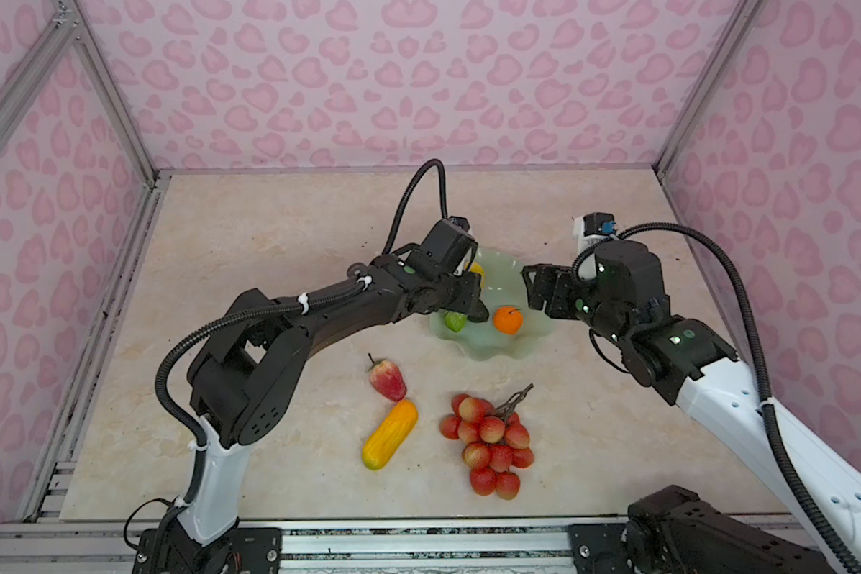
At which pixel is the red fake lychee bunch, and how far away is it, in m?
(496, 444), 0.796 m
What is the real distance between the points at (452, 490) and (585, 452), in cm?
22.2
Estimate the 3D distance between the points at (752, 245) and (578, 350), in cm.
38.9
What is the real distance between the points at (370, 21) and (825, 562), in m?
0.946
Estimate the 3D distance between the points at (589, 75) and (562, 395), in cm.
62.6
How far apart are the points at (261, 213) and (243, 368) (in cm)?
66.3
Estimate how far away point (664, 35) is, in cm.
102.3
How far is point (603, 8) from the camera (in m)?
0.979
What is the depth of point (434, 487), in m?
0.809
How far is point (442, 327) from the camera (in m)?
0.923
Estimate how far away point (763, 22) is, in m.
0.952
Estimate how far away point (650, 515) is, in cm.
65.0
